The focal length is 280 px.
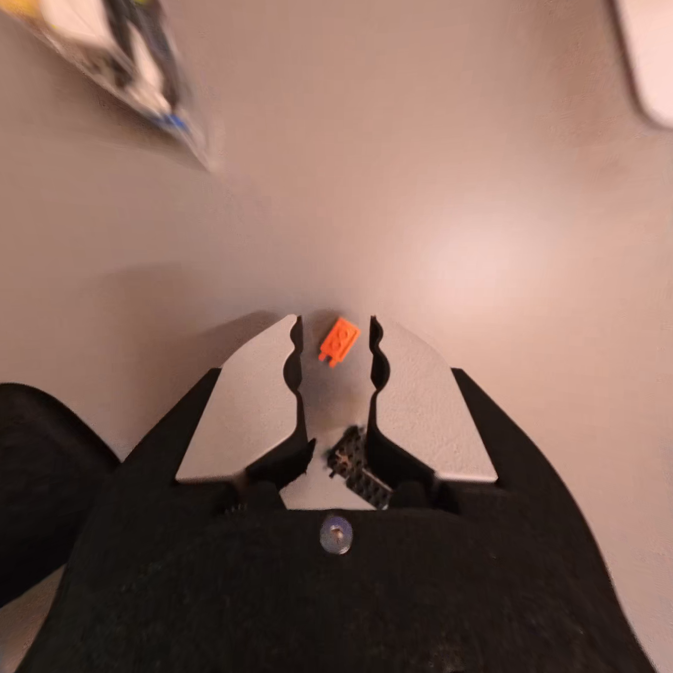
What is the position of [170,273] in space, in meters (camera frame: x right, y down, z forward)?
(-0.101, -0.038, 0.173)

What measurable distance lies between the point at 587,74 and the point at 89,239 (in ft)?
0.98

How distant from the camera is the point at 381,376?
0.10m

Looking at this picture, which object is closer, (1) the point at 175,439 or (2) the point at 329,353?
(1) the point at 175,439

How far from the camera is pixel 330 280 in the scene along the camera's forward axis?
176 millimetres

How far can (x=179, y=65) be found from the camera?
0.496 ft

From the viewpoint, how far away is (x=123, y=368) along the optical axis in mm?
184

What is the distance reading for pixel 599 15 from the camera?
0.15 metres

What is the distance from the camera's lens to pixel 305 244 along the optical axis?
0.17 meters

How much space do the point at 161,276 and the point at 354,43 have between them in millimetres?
169

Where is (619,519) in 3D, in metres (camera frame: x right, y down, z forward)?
(0.217, 0.141, 0.217)

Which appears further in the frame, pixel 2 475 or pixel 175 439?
pixel 2 475

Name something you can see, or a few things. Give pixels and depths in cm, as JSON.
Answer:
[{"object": "small orange plate", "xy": [338, 342], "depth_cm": 17.9}]

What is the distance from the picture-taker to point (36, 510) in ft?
0.60

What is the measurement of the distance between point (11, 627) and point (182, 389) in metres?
0.25

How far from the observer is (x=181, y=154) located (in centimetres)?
16.0

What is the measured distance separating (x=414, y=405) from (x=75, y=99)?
233 mm

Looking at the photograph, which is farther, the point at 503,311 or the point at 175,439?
the point at 503,311
